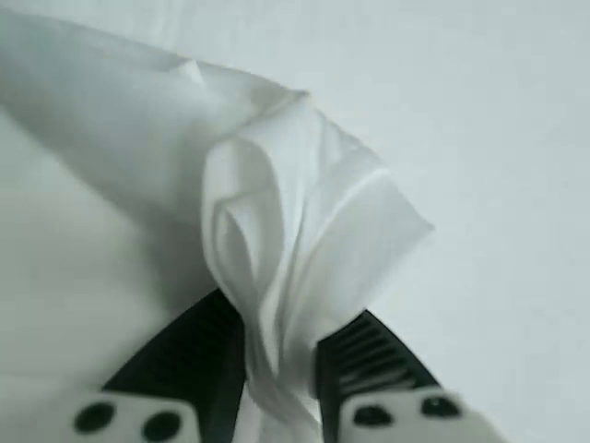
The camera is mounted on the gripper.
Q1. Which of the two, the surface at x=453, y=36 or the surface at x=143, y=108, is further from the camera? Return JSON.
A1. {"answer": "surface at x=453, y=36"}

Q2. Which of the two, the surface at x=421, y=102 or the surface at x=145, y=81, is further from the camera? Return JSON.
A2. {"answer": "surface at x=421, y=102"}

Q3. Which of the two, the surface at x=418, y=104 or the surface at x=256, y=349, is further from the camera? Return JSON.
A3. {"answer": "surface at x=418, y=104"}

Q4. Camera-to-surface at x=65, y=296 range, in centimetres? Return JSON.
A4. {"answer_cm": 12.3}

